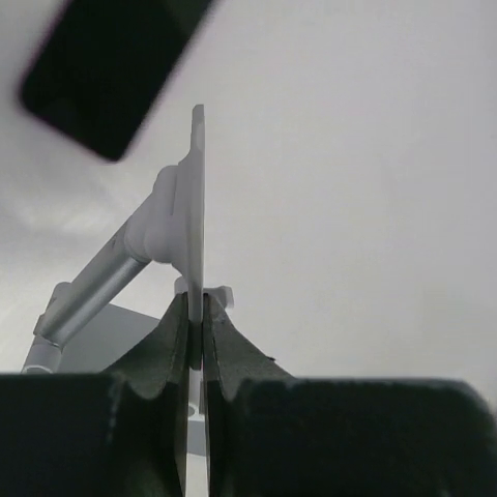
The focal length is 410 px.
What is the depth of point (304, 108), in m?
0.307
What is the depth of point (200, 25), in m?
0.247
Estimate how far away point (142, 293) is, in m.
0.294
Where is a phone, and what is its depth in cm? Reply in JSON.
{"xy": [98, 72], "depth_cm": 22.6}
